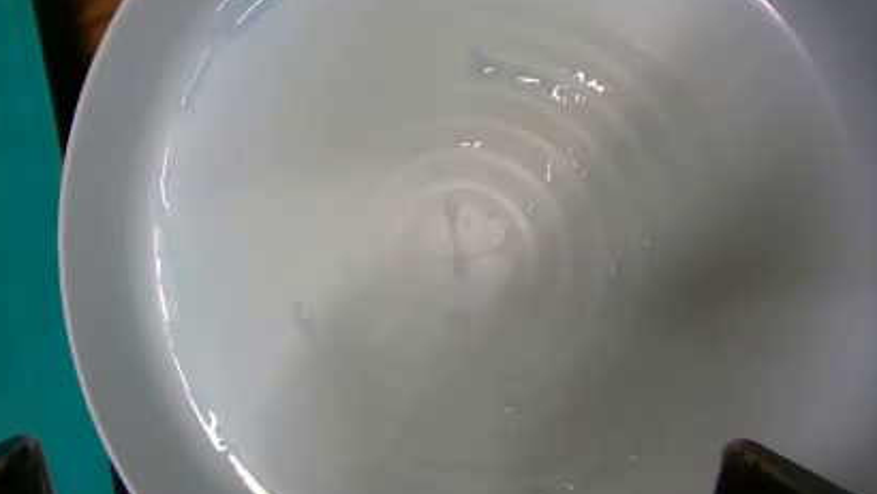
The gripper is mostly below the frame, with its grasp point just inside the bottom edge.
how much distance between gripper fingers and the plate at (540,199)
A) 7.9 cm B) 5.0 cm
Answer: A) 7.9 cm
